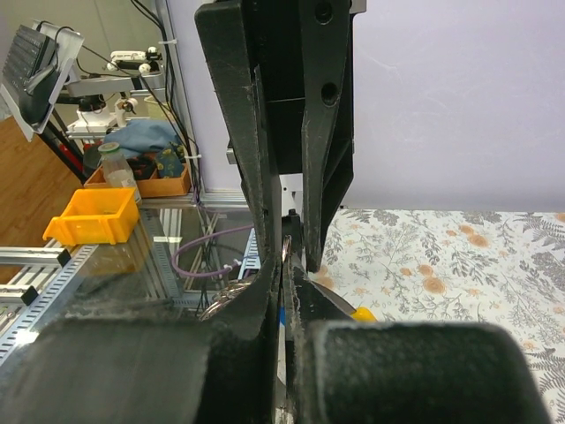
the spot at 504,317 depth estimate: 22 inches
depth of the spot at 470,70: 28 inches
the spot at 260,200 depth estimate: 6 inches
